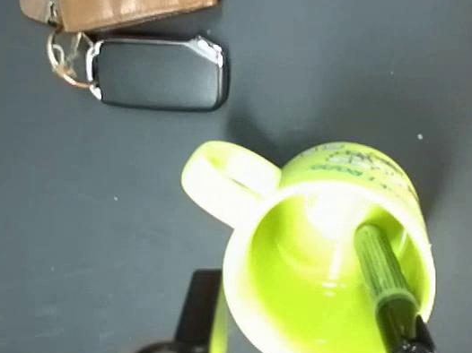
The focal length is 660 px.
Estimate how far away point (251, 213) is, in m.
0.27
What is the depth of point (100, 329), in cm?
40.2
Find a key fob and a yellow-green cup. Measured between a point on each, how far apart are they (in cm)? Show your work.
Key fob: at (149, 73), depth ≈ 33.9 cm
Yellow-green cup: at (320, 312), depth ≈ 33.3 cm
Difference across the image ≈ 15.1 cm
Depth difference = 33.9 − 33.3 = 0.6 cm
Straight-line distance = √(difference across the image² + depth difference²) = √(15.1² + 0.6²) = 15.1 cm
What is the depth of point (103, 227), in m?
0.38
